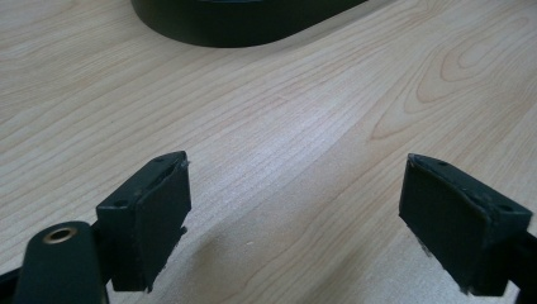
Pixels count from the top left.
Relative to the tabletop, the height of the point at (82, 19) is 0.0 inches.
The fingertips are 0.7 inches off the tabletop.
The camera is 4.6 inches above the tabletop.
